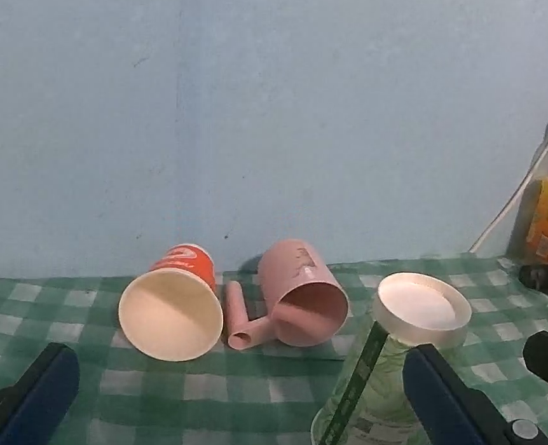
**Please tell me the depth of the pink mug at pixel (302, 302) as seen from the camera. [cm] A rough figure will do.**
40 cm.

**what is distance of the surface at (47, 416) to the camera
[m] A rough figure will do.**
0.08 m.

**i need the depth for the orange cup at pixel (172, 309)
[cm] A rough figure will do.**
36 cm.

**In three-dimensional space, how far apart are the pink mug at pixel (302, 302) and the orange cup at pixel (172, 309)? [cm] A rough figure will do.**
13 cm.

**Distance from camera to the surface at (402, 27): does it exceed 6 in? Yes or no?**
Yes.

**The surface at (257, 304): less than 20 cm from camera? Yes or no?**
No.

